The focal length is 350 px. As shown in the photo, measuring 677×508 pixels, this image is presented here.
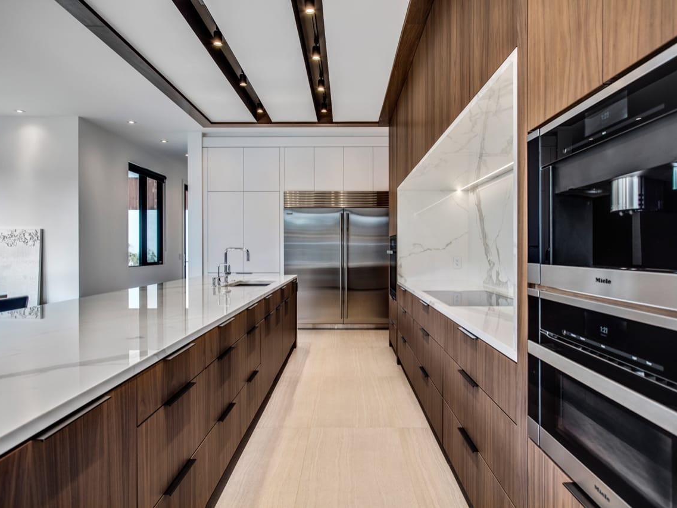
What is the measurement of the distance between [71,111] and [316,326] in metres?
4.05

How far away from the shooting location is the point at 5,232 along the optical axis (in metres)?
4.55

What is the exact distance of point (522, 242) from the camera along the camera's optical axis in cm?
101

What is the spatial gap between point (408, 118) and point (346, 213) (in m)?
2.10

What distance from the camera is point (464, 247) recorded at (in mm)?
2860

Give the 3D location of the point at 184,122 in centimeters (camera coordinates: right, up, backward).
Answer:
(-200, 171, -465)

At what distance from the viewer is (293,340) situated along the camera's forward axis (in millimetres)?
3967

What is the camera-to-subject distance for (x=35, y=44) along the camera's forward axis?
2.90m

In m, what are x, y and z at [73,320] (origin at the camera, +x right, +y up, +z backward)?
(-1.03, -0.26, -1.40)

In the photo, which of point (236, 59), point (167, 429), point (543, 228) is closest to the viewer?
point (543, 228)

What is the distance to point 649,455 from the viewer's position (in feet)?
1.99

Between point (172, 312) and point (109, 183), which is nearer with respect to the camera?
point (172, 312)

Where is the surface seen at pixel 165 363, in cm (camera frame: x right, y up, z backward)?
(-51, -32, -106)

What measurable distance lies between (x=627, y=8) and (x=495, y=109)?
0.76 m

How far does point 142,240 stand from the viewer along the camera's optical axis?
608 centimetres

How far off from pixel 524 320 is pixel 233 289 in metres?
2.12

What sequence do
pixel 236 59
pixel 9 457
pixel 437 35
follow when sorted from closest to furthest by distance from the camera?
pixel 9 457, pixel 437 35, pixel 236 59

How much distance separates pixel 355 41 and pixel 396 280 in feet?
7.06

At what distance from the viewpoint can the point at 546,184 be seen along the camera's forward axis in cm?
91

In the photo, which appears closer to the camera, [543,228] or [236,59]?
[543,228]

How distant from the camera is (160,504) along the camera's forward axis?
1037mm

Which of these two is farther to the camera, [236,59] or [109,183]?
[109,183]

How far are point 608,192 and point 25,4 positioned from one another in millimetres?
3543
